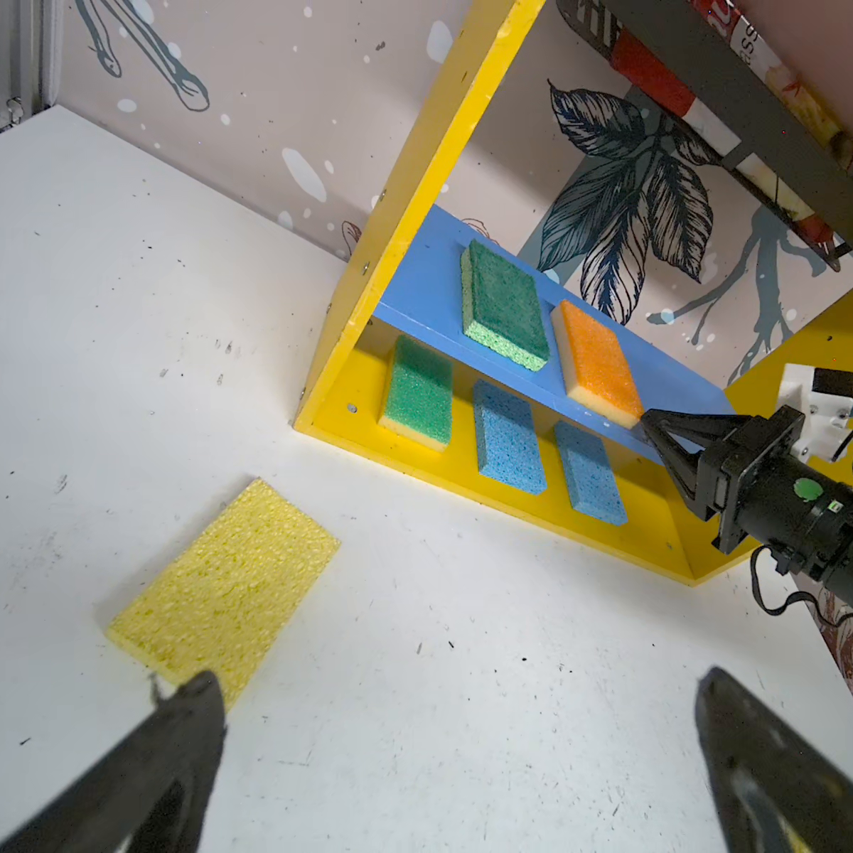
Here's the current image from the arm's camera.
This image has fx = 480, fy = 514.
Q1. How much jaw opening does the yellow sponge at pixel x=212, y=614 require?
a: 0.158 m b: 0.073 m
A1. b: 0.073 m

